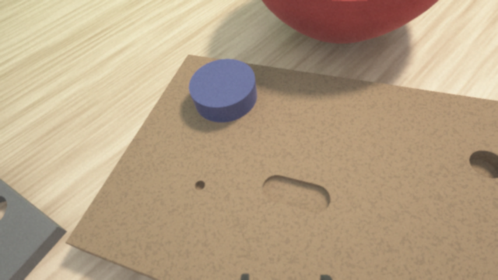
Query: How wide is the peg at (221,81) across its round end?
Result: approx. 41 millimetres
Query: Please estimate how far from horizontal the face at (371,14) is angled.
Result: approx. 76 deg
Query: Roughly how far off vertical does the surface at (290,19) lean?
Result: approx. 28 deg
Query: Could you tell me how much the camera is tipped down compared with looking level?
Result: approx. 55 deg
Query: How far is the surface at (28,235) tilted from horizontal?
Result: approx. 0 deg
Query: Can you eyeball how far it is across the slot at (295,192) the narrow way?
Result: approx. 15 millimetres
